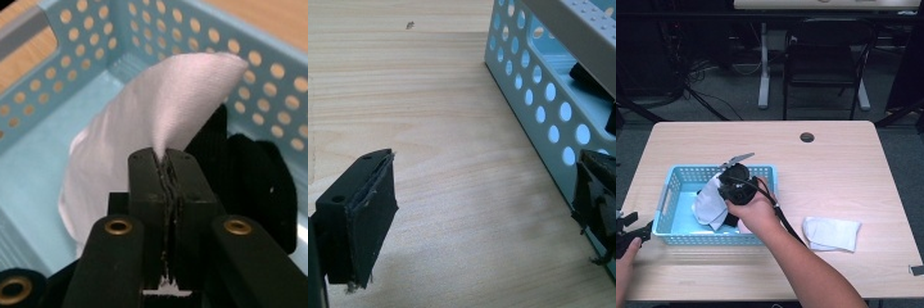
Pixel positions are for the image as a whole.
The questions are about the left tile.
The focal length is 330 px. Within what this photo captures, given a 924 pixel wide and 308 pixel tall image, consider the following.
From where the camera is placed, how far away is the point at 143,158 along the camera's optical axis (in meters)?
0.108

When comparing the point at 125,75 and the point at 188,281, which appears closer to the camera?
the point at 188,281

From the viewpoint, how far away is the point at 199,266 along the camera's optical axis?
81 millimetres

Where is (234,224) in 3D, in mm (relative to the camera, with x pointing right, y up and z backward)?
(18, -16, -74)

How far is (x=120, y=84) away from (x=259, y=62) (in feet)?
0.402

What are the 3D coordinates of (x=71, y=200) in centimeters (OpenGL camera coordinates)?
(-5.5, -3.1, -21.3)

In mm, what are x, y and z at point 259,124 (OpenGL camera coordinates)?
(71, 21, -229)

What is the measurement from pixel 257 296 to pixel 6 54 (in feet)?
0.694

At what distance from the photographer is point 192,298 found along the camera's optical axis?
18.1 cm

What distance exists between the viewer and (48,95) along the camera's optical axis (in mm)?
253

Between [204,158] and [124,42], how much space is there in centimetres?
12.9

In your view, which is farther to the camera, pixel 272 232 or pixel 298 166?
pixel 298 166

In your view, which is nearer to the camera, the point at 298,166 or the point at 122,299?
the point at 122,299

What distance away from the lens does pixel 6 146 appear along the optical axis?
25.0cm

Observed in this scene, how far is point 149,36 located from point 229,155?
11.2cm

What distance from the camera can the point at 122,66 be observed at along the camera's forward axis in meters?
0.284

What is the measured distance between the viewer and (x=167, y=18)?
0.739 feet

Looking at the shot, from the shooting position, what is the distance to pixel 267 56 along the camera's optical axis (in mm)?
187

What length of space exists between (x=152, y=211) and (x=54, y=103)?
0.209 metres

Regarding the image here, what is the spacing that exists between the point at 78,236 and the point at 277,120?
148 mm

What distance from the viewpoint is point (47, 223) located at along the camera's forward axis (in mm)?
226

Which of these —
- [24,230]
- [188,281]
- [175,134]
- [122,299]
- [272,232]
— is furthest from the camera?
[24,230]

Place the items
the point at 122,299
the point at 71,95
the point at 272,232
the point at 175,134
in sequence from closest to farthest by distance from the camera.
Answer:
the point at 122,299
the point at 175,134
the point at 272,232
the point at 71,95
